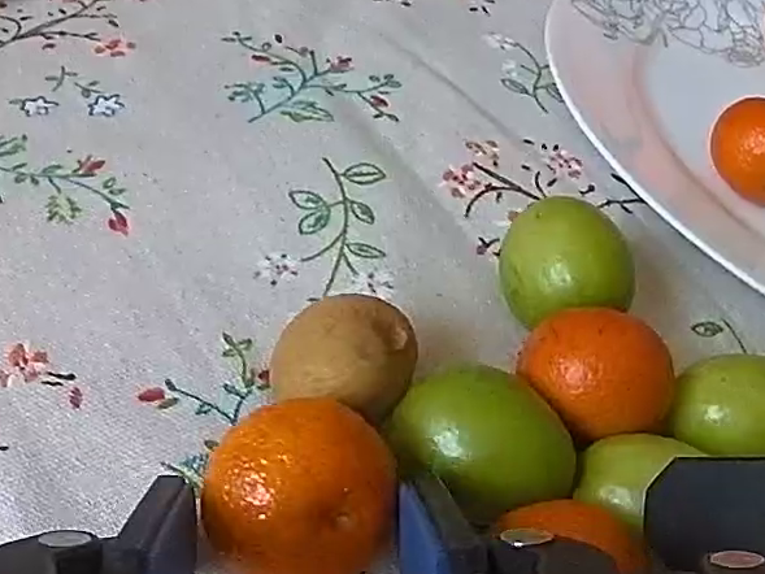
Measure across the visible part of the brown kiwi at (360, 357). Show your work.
True span ≈ 2.6 cm
Endpoints: (278, 338), (414, 370)
Span in pixels = √((414 - 278)² + (370 - 338)²) = 140 px
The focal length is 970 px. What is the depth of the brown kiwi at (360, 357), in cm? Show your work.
Depth = focal length · true span / span in pixels = 970 · 2.6 / 140 = 18.0 cm
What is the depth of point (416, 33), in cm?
29.0
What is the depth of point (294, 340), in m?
0.18
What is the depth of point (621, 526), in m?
0.15
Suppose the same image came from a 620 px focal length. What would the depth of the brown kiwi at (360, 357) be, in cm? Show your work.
Depth = focal length · true span / span in pixels = 620 · 2.6 / 140 = 11.5 cm
